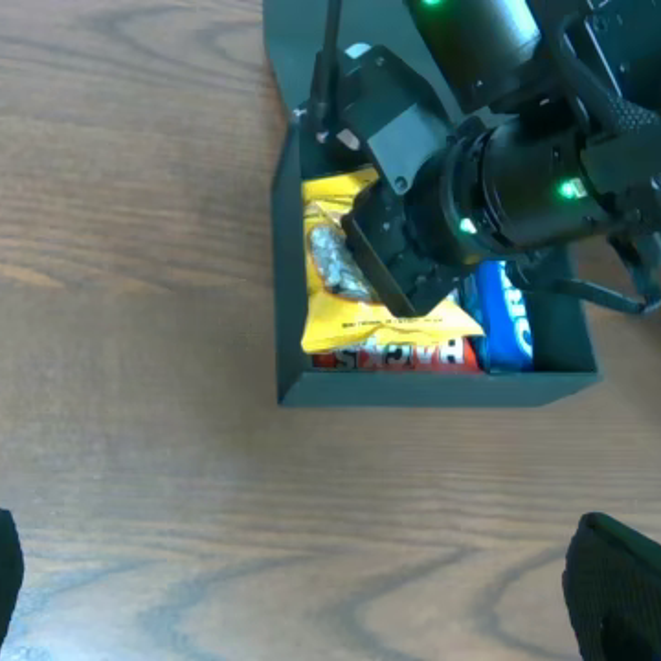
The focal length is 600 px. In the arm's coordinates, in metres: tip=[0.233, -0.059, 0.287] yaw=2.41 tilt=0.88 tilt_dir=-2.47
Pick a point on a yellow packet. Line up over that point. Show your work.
Yellow packet: at (347, 320)
Going straight down, the gripper lands at: (186, 574)
Offset right in the picture ≈ 0.073 m
Offset up in the picture ≈ 0.129 m
Picture right, in the arm's axes = (cos(yaw), sin(yaw)) = (cos(2.41), sin(2.41)) = (-0.744, 0.668)
Picture up, in the arm's axes = (-sin(yaw), cos(yaw)) = (-0.668, -0.744)
Move = offset right * picture right + offset up * picture up = 0.073 * (-0.744, 0.668) + 0.129 * (-0.668, -0.744) = (-0.140, -0.047) m
Goal = tip + move = (0.233, -0.059) + (-0.140, -0.047) = (0.093, -0.106) m
Length of the move = sqrt((-0.140)^2 + (-0.047)^2) = 0.148 m
Lined up already (within 0.02 m)? 0.148 >= 0.02, so no
